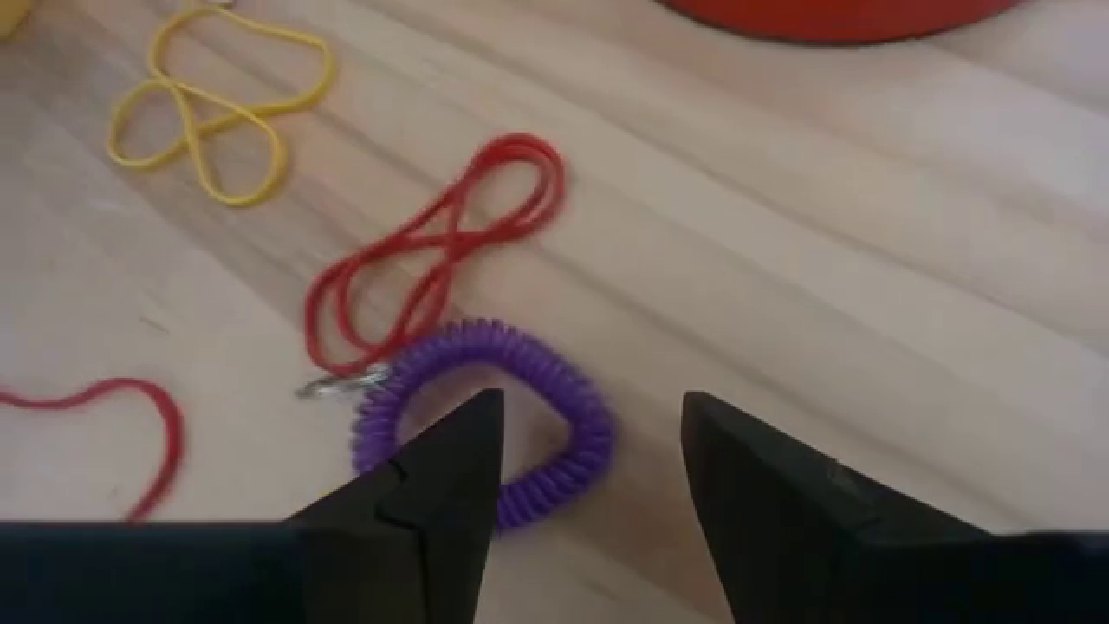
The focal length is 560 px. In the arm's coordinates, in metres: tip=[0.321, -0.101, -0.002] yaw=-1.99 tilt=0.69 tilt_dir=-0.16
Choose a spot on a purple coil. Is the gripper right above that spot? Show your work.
Purple coil: at (591, 432)
Spot straight below the gripper: (611, 421)
Error right in the picture: about -0.003 m
Error up in the picture: about -0.003 m
Picture right, in the arm's axes = (cos(yaw), sin(yaw)) = (cos(-1.99), sin(-1.99)) = (-0.407, -0.913)
Picture up, in the arm's axes = (-sin(yaw), cos(yaw)) = (0.913, -0.407)
Move = error right * picture right + error up * picture up = -0.003 * (-0.407, -0.913) + (-0.003) * (0.913, -0.407) = (-0.002, 0.004) m
New position = tip + move = (0.321, -0.101) + (-0.002, 0.004) = (0.319, -0.097) m
Distance to move = sqrt((-0.002)^2 + 0.004^2) = 0.004 m
Lined up (within 0.02 m)? 0.004 < 0.02, so yes
